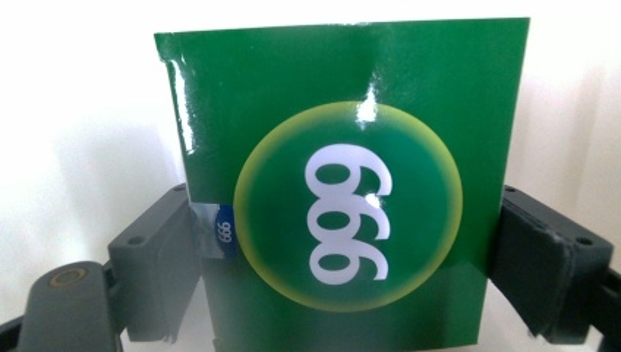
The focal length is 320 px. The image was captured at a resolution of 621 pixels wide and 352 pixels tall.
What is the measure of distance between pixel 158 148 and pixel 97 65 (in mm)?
46

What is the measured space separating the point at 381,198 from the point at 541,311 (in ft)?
0.137

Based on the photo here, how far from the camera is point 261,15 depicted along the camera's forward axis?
145 mm

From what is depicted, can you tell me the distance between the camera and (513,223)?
7.5 cm

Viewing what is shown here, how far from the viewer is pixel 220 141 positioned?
7.0cm

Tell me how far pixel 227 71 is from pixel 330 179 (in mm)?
32

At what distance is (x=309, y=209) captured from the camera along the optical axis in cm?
7.4

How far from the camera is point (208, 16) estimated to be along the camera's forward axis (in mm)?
145

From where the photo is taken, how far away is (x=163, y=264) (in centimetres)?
6.7

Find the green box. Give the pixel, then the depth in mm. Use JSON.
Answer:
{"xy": [344, 192], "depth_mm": 73}

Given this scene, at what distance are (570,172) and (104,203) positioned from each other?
0.803ft

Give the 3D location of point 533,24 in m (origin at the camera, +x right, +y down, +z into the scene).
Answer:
(0.102, -0.069, 0.143)

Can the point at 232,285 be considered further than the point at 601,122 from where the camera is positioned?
No

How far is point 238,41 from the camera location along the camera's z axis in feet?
0.210

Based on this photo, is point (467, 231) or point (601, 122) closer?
point (467, 231)

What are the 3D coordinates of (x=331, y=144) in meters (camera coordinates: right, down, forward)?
(0.005, -0.007, 0.070)

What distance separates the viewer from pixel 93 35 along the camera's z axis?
0.471ft

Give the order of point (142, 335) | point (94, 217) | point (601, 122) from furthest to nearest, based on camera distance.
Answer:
point (94, 217)
point (601, 122)
point (142, 335)
